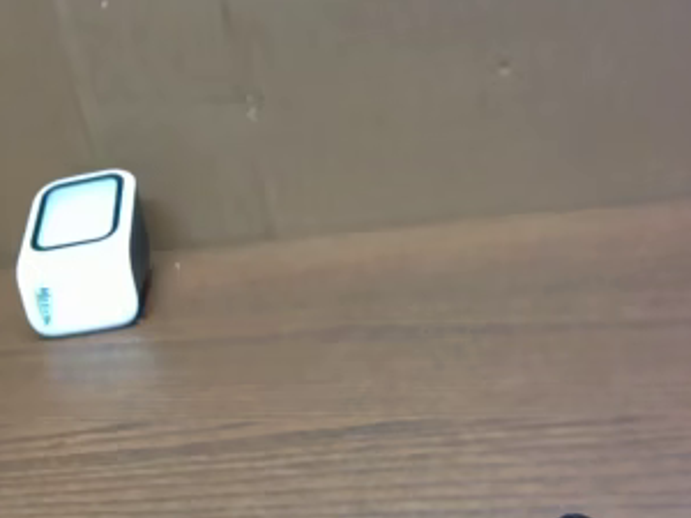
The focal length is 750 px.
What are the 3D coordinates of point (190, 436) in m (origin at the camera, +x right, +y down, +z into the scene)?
(-0.089, 0.102, 0.420)

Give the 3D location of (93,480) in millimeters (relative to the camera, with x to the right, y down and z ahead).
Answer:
(-139, 123, 394)

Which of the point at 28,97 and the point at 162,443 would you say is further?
the point at 28,97

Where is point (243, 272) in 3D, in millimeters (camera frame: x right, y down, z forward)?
(-86, 11, 617)

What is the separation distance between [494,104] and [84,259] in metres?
0.33

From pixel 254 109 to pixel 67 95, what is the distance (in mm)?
169

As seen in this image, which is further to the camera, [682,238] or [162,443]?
[682,238]

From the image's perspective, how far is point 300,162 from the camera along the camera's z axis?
0.64 metres

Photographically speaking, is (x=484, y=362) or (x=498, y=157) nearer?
(x=484, y=362)

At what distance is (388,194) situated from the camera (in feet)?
2.11

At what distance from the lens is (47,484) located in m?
0.39

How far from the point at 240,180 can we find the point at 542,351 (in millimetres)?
302

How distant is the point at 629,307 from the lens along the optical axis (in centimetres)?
49.6

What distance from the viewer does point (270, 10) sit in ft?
1.91

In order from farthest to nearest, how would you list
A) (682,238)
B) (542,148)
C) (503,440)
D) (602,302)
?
(542,148) > (682,238) > (602,302) > (503,440)

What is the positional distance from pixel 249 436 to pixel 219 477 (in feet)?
0.11

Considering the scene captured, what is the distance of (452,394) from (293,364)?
0.10 metres

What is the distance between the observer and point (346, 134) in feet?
2.04

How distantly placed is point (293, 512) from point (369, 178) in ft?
1.11

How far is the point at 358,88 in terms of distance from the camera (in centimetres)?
60.4

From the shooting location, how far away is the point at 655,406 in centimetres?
40.7

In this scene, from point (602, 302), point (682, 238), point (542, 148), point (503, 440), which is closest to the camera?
point (503, 440)

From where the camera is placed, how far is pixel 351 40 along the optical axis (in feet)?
1.93
